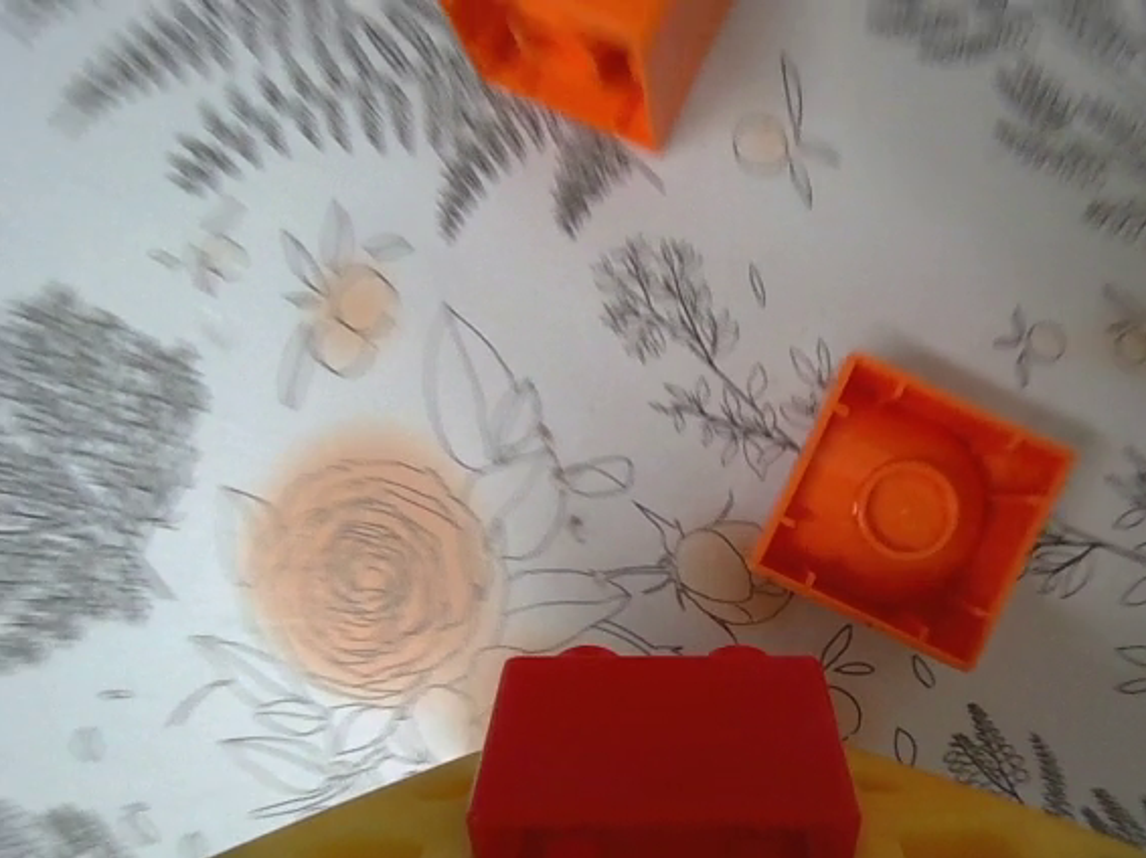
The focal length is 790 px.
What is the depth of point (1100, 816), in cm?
11.8
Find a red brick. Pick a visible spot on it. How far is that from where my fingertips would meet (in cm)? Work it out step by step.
Where the fingertips would meet: at (659, 786), depth: about 9.3 cm
Red brick: at (665, 780), depth: about 6.8 cm
Ahead = object depth - fingertip depth = 6.8 - 9.3 = -2.5 cm
Right of the fingertips: about 0.0 cm
Down from the fingertips: about -1.0 cm
Distance = sqrt(ahead^2 + right^2 + down^2) = sqrt((-2.5)^2 + 0.0^2 + (-1.0)^2) = 2.7 cm
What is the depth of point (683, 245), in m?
0.12
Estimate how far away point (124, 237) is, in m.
0.13
